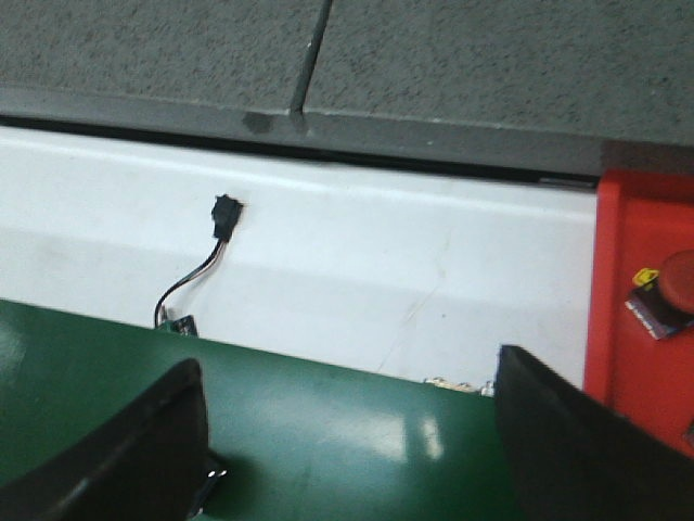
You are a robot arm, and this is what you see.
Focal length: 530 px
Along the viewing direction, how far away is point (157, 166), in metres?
Roughly 0.505 m
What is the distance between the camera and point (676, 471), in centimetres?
Roughly 6.7 cm
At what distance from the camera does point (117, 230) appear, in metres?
Roughly 0.488 m
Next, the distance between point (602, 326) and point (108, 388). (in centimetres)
Roughly 32.6 cm
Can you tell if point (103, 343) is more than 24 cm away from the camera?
Yes
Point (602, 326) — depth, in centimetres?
Roughly 34.5 cm
